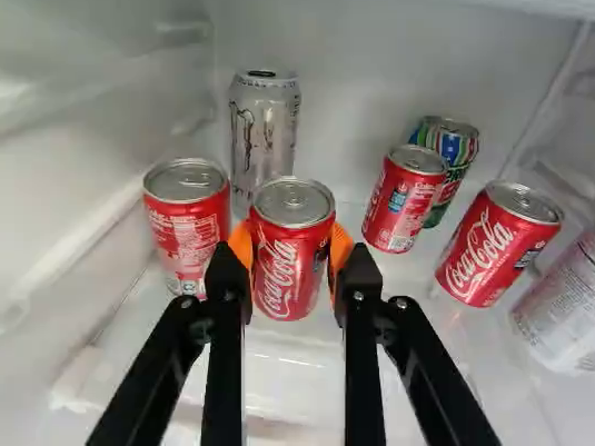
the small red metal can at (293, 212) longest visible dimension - 3 inches
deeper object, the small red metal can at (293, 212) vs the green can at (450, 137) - the green can
